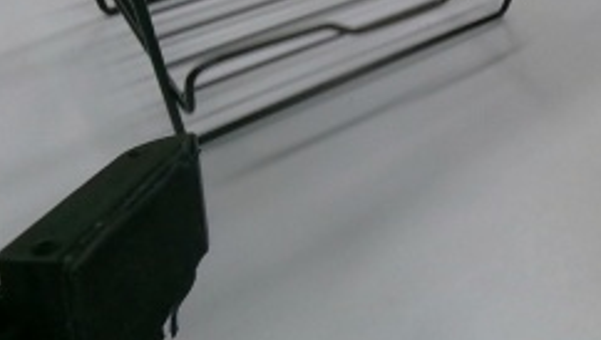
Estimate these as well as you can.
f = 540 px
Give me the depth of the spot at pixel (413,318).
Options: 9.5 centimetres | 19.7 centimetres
19.7 centimetres
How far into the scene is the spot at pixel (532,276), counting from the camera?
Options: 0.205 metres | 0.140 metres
0.205 metres
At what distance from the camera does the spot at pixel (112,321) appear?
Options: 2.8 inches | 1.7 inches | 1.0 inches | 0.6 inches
2.8 inches
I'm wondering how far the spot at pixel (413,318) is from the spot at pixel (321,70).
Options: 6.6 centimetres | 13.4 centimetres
13.4 centimetres
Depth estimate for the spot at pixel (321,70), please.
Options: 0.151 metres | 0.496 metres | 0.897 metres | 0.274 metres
0.274 metres
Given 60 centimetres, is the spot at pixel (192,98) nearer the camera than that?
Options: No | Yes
Yes
